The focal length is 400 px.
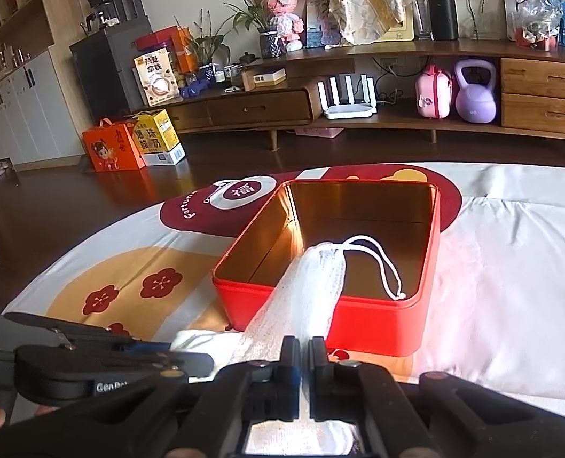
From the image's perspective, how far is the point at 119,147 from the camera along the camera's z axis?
7.395ft

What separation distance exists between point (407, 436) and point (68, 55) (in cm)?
308.4

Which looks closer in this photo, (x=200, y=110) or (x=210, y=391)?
(x=210, y=391)

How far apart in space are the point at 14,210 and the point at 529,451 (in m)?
3.140

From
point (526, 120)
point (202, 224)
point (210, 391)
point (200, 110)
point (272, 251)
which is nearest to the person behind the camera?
point (210, 391)

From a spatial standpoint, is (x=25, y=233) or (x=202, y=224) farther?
(x=25, y=233)

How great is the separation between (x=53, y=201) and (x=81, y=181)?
24.1 cm

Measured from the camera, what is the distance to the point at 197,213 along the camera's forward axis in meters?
0.578

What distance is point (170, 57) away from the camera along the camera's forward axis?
7.173 feet

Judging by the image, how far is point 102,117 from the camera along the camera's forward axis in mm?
2408

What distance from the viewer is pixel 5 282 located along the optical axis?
1.598 m

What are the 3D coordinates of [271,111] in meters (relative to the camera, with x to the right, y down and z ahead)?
(-0.056, -0.557, 1.835)

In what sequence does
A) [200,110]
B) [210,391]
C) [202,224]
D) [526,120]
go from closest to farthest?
1. [210,391]
2. [202,224]
3. [526,120]
4. [200,110]

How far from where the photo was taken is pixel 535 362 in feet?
0.826

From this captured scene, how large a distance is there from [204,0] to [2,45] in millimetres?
2558

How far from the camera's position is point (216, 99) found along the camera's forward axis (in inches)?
75.81

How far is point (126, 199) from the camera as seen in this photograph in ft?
6.482

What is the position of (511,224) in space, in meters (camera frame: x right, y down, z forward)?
(0.257, -0.008, 0.395)

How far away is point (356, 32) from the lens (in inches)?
64.52

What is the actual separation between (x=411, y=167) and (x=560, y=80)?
1118 mm

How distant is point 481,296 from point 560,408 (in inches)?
5.29

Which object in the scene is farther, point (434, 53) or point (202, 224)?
point (434, 53)

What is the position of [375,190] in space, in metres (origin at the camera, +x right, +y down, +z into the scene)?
(0.100, -0.042, 0.423)
